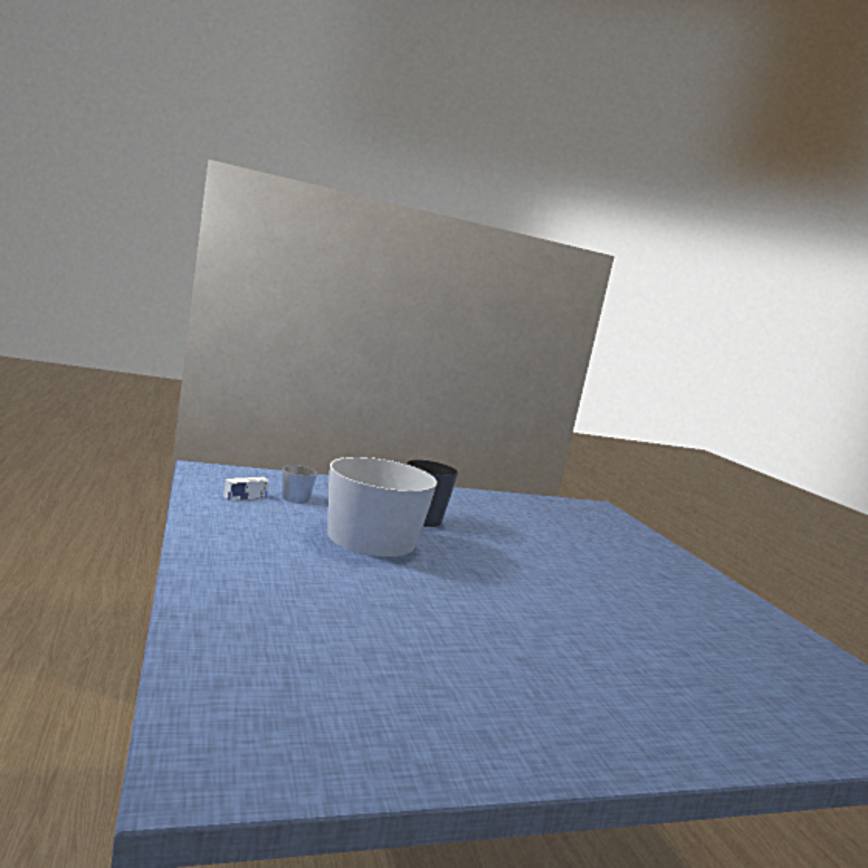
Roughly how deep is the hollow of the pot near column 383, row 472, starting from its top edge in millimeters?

Approx. 89 millimetres.

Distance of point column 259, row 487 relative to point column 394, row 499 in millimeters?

Approx. 260 millimetres.

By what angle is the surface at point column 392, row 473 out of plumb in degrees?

Approx. 6°.

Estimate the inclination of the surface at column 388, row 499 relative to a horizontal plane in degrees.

Approx. 84°.

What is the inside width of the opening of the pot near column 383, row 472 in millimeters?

Approx. 144 millimetres.

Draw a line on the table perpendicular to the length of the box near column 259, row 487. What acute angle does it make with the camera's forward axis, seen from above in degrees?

Approx. 44°.

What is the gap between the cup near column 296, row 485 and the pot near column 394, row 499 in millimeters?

Approx. 76 millimetres.

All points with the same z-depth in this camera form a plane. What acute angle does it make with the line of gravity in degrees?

Approx. 11°.

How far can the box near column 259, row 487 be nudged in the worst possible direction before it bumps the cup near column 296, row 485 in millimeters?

Approx. 21 millimetres.

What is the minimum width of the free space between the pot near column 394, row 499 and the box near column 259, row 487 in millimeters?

Approx. 125 millimetres.

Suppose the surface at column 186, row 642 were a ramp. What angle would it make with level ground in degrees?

Approx. 0°.

